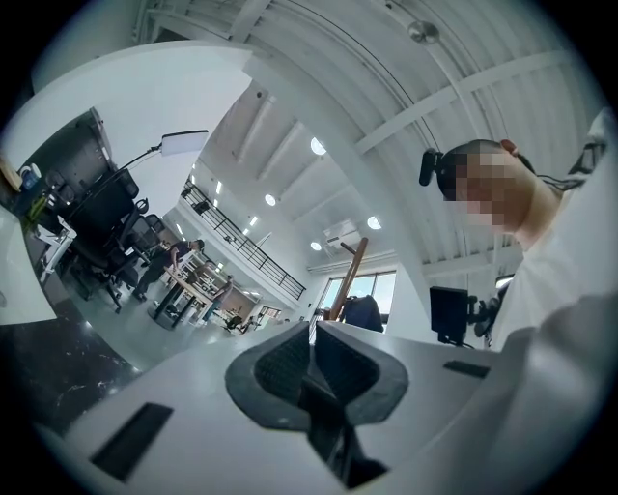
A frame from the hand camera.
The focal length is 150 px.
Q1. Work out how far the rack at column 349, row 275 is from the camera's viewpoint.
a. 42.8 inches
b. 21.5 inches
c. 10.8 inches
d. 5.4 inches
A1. b.

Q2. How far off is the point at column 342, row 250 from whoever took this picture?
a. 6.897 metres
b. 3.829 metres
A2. a.

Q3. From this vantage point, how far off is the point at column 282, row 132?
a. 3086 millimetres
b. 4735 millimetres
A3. b.

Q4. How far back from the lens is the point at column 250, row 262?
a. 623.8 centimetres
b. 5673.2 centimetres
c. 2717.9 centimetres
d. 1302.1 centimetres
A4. a.

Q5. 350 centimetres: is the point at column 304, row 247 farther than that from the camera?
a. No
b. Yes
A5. b.

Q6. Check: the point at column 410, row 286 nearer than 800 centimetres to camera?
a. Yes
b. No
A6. a.

